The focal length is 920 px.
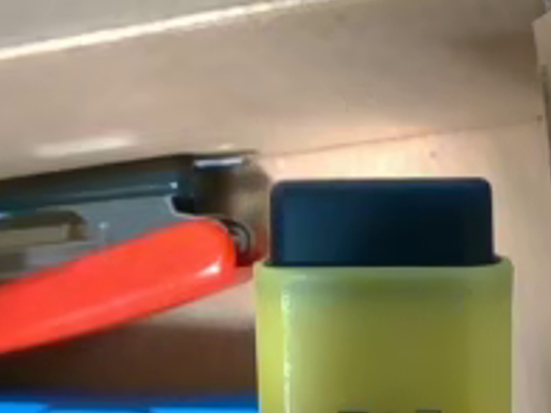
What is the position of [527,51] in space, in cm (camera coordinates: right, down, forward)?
(3.9, -2.4, 13.7)

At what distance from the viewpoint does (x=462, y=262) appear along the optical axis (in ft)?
0.270

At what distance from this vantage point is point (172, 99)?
0.157m

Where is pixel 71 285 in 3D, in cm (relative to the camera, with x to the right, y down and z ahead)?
(-4.4, 1.8, 21.3)

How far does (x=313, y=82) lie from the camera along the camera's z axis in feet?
0.487

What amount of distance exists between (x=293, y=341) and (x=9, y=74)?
74mm

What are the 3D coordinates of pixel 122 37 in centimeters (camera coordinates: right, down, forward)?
(-1.9, -2.2, 12.4)

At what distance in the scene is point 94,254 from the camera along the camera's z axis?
0.212 m

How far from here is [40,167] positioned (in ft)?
0.683

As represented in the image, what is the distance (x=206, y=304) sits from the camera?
22.2cm

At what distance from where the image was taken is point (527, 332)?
195 mm

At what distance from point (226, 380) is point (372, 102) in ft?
0.277

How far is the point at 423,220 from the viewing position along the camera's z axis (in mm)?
83

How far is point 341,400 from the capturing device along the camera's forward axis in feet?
0.267

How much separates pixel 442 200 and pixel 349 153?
0.409ft

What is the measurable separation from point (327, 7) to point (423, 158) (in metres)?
0.094
